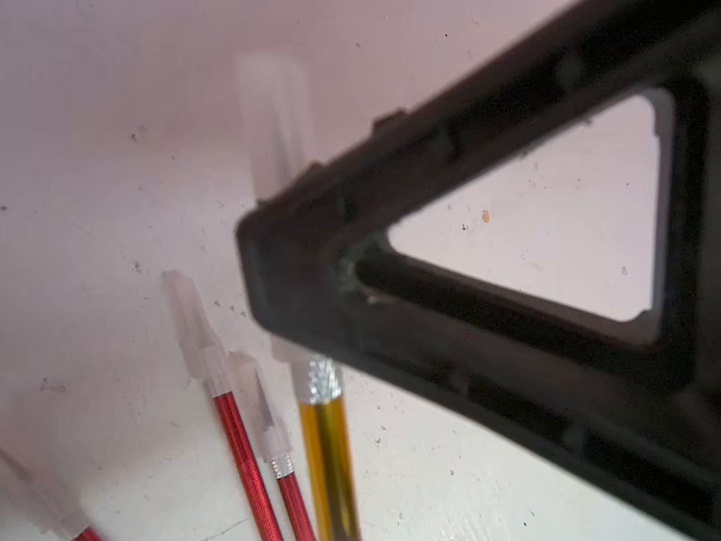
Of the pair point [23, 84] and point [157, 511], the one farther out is point [23, 84].
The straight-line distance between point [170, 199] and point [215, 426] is 0.094 m.
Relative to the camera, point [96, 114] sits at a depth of 0.227 m.
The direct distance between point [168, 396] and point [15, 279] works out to 0.065 m.
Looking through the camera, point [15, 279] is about 0.198 m away.
